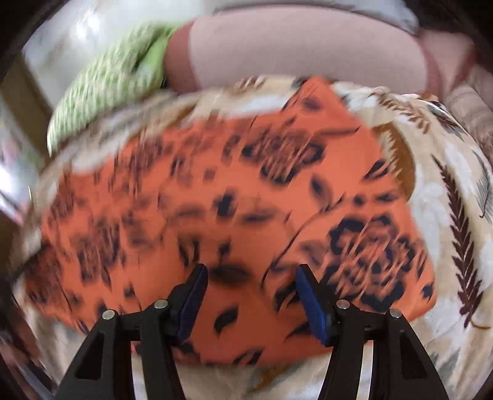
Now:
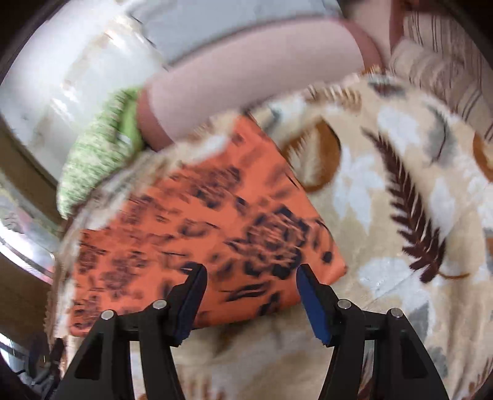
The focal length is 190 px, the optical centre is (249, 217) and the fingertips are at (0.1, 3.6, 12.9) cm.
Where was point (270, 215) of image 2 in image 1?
[366, 221]
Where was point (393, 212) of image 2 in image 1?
[454, 252]
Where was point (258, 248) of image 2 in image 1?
[348, 264]
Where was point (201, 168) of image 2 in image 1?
[252, 125]
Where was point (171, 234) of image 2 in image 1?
[198, 205]
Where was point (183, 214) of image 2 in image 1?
[222, 180]
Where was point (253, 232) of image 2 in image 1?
[341, 239]
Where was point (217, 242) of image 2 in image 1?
[281, 239]
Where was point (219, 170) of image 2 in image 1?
[284, 136]
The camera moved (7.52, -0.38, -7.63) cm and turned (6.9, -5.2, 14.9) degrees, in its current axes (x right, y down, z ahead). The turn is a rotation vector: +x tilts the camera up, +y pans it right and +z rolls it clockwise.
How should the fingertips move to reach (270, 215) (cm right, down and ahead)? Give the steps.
Same point in image 1: (366, 221)
Lens distortion: too large to triangulate
Depth by eye ≈ 18.8 cm
Right of the camera = (x - centre x) × depth / focal length = (270 - 249) × 18.8 / 190 = 2.1 cm
Down from the camera = (y - centre y) × depth / focal length = (215 - 217) × 18.8 / 190 = -0.2 cm
From the fingertips = (right, down, depth) - fingertips = (2.1, -0.2, 18.8) - (0.1, 3.6, 12.9) = (2.0, -3.8, 5.9) cm
Between the fingers? no
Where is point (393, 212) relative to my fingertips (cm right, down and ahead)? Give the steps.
Same point in image 1: (454, 252)
Lens distortion: too large to triangulate
Depth by eye ≈ 16.1 cm
Right of the camera ≈ 15.5 cm
Down from the camera ≈ -0.5 cm
From the fingertips = (right, down, depth) - fingertips = (15.5, -0.5, 16.1) - (0.1, 3.6, 12.9) = (15.4, -4.1, 3.2) cm
Between the fingers? no
